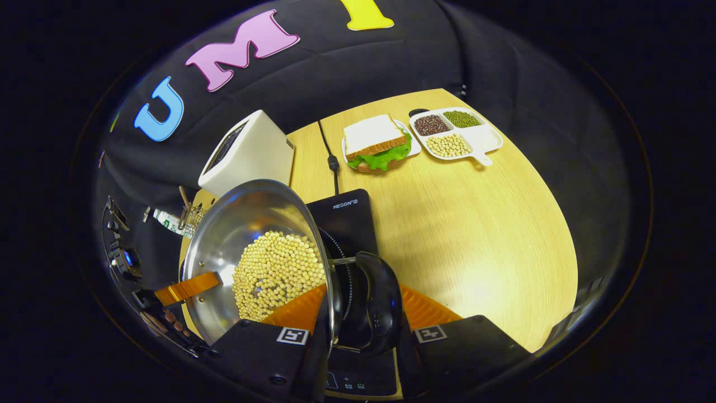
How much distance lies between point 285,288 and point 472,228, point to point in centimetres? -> about 24.8 centimeters
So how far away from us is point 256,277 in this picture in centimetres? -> about 19.7 centimeters
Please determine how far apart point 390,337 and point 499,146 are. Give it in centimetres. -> about 32.9 centimeters
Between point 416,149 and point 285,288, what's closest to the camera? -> point 285,288
